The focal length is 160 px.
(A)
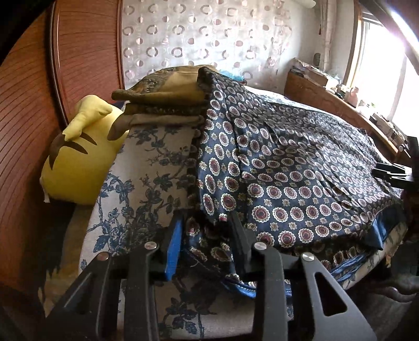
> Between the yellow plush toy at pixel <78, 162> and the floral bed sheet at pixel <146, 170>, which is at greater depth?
the yellow plush toy
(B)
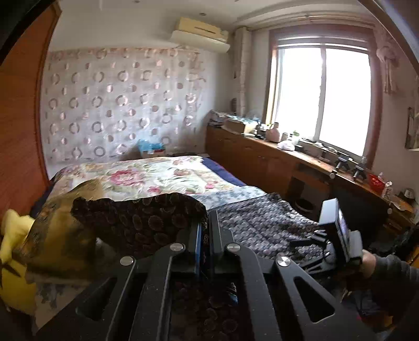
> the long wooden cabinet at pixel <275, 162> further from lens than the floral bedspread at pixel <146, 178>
yes
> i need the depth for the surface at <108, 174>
107.5 cm
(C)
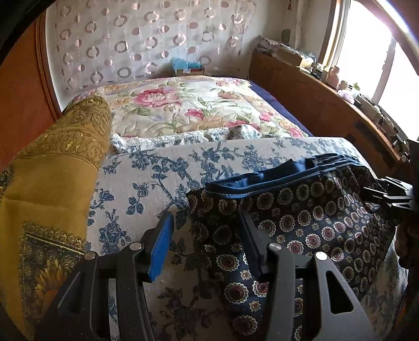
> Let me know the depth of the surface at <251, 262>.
7.5 cm
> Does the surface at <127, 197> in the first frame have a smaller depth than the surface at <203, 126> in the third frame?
yes
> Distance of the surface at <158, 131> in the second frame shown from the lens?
196.8 cm
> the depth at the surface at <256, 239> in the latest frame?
8.1 cm
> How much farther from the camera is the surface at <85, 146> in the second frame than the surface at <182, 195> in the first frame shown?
138.1 cm
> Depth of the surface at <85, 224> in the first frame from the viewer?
31.8 cm
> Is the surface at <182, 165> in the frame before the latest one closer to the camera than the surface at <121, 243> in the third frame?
no
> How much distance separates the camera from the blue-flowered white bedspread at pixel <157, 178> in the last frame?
15.0 cm
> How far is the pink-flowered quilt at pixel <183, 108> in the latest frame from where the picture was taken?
74.3 cm
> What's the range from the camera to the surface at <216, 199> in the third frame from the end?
12.5 cm
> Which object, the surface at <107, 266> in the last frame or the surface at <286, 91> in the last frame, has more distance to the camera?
the surface at <286, 91> in the last frame
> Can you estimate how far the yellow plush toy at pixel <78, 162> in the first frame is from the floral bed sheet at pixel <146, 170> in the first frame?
26.8 cm
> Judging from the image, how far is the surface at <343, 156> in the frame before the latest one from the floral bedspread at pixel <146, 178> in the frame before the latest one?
172.5 cm
